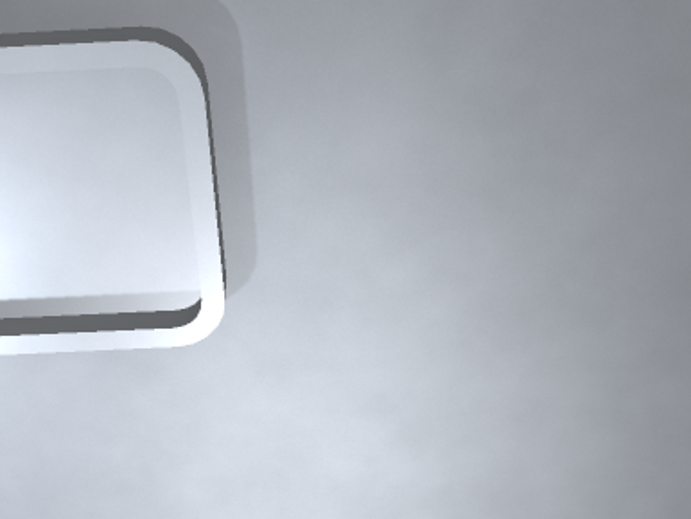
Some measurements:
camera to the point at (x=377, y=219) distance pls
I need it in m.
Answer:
0.332 m
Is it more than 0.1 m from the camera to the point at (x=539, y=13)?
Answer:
yes
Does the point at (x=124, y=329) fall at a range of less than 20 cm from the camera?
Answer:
no
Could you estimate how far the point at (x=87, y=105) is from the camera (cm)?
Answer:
30.2 cm
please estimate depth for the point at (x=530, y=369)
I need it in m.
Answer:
0.367 m
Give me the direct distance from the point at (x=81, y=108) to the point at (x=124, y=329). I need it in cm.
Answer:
7.8 cm
